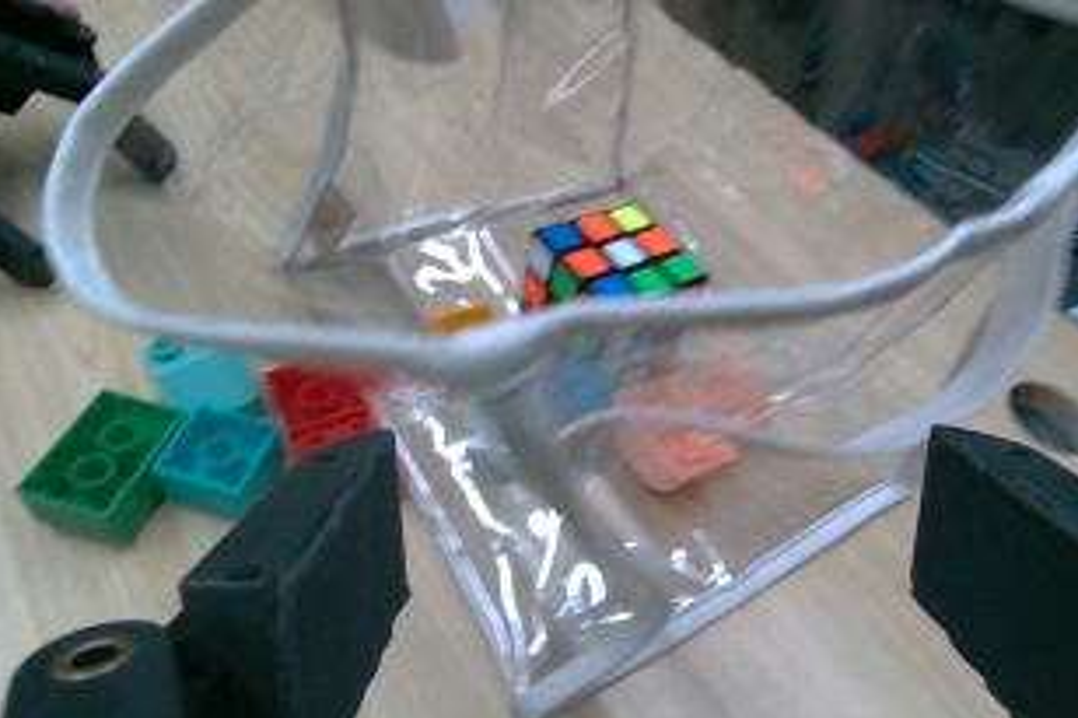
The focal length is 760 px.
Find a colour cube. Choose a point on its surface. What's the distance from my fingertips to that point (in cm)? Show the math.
Where the fingertips would meet: at (654, 465), depth ≈ 11.2 cm
Colour cube: at (607, 253), depth ≈ 31.9 cm
Ahead = object depth − fingertip depth = 31.9 − 11.2 = 20.7 cm
Right of the fingertips ≈ -0.3 cm
Down from the fingertips ≈ -7.6 cm
Straight-line distance = √(ahead² + right² + down²) = √(20.7² + (-0.3)² + (-7.6)²) = 22.1 cm
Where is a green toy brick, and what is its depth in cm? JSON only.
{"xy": [85, 488], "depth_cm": 25.0}
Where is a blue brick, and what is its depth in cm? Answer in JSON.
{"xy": [201, 376], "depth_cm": 28.3}
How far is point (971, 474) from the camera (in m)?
0.088
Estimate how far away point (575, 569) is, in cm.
28.9
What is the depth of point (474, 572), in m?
0.281
